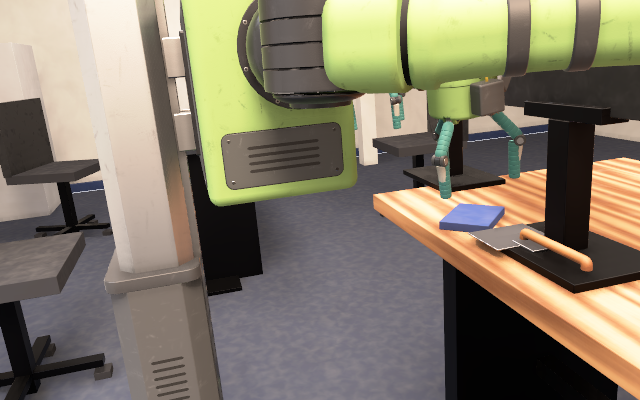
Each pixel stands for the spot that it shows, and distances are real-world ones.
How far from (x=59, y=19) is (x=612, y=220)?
5.154m

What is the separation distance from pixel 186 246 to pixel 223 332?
67.11 inches

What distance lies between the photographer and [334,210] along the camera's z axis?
12.652 ft

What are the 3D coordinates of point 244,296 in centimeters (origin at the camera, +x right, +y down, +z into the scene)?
(-37.1, 47.4, 255.9)

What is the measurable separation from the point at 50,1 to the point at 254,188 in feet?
17.136

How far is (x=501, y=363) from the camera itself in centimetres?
139.4

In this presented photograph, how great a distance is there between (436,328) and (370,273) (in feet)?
2.083

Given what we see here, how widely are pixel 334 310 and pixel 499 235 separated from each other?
4.821 feet

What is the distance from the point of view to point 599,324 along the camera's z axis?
0.676 m

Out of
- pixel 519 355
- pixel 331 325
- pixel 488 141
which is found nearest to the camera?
pixel 519 355

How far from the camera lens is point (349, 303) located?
2398 millimetres

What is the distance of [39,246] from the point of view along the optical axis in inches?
75.95

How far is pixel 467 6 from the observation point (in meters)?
0.372

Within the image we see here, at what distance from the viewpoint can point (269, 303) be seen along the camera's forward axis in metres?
2.463

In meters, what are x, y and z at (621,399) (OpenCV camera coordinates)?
(0.941, 0.622, 1.625)

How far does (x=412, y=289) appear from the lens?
8.154 feet

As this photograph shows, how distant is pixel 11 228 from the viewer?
13.411 feet

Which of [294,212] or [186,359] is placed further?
[294,212]

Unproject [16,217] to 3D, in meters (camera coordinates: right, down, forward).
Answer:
(-2.524, 0.146, 4.331)

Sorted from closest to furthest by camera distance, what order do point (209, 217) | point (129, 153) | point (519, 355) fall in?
point (129, 153), point (519, 355), point (209, 217)

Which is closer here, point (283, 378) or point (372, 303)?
point (283, 378)

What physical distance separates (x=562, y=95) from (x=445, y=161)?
356 mm

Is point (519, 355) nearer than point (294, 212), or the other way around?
point (519, 355)
